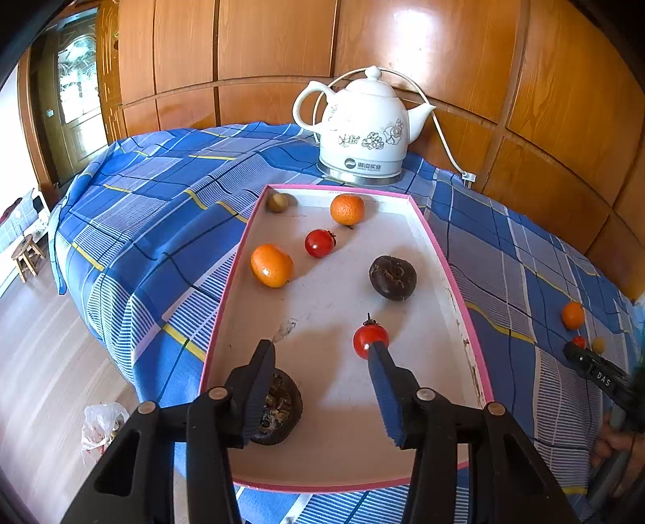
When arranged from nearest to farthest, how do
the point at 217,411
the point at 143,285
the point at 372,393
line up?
the point at 217,411
the point at 372,393
the point at 143,285

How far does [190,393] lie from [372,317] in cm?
15.6

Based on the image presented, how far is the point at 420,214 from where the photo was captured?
0.268 meters

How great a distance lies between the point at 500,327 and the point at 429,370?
109mm

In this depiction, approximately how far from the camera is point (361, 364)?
0.172 meters

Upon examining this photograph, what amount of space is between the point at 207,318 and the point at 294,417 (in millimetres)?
111

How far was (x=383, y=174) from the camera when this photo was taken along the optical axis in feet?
1.202

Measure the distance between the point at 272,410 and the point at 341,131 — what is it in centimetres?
36.3

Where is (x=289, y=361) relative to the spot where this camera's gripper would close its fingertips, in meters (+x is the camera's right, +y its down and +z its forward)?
(-0.022, 0.023, 0.040)

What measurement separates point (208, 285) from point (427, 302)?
0.670 feet

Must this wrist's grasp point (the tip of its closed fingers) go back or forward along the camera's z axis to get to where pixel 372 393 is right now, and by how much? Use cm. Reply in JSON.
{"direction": "forward", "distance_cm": 2.7}

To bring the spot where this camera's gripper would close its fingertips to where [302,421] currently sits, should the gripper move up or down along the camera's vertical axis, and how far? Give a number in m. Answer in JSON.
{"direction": "down", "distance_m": 0.056}

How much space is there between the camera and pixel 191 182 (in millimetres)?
363

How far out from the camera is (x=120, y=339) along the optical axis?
167mm

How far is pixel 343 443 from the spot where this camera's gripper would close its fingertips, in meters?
0.070

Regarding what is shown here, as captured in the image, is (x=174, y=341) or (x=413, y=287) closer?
(x=174, y=341)

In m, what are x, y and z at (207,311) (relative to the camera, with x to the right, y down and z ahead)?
(-0.096, 0.026, 0.195)

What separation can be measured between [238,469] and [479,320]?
23.7 cm

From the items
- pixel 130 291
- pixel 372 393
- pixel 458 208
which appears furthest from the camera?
pixel 458 208

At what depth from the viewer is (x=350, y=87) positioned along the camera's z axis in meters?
0.299

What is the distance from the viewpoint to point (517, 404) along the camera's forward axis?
145 millimetres

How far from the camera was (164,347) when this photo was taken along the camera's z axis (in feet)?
0.556

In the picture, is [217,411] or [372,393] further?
[372,393]

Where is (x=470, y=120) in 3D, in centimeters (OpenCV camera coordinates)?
(31.3, -33.5, 36.6)

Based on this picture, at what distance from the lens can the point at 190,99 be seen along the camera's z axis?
1.924 ft

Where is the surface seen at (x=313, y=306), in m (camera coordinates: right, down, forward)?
(-0.006, 0.021, 0.205)

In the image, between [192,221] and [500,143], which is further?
[500,143]
